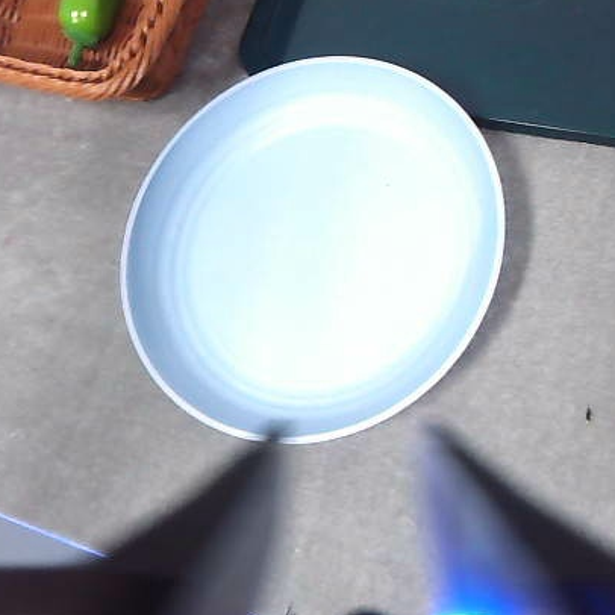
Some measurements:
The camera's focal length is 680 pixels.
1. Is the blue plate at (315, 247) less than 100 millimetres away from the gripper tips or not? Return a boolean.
False
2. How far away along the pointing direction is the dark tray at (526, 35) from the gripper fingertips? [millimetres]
Approximately 274 millimetres
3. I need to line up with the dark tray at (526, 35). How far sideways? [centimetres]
8.7 centimetres to the right
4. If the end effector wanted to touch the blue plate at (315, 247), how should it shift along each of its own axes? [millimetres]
22 millimetres to the left, 30 millimetres down, 243 millimetres forward
